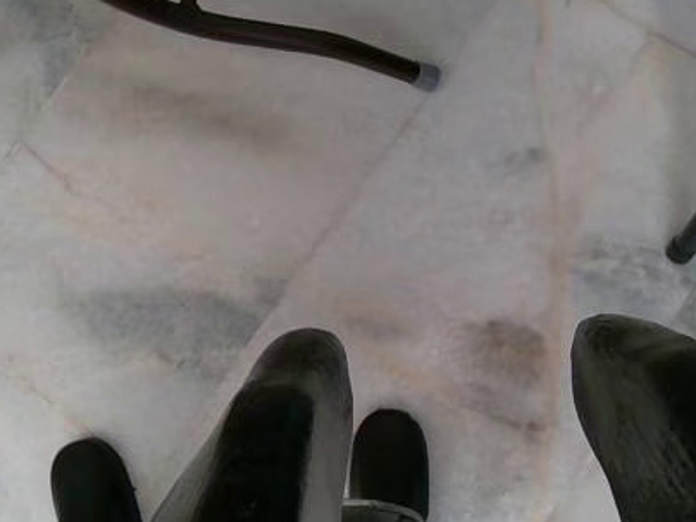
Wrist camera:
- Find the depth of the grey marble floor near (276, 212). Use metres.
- 0.689 metres or so.
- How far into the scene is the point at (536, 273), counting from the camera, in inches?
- I'd say 25.5 inches.
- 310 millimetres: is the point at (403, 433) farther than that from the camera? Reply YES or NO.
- YES
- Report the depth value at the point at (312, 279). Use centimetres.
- The depth is 67.3 centimetres.
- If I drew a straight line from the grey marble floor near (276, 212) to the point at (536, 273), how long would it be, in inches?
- Roughly 10.1 inches.
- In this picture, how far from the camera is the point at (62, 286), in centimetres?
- I'd estimate 70.3 centimetres.
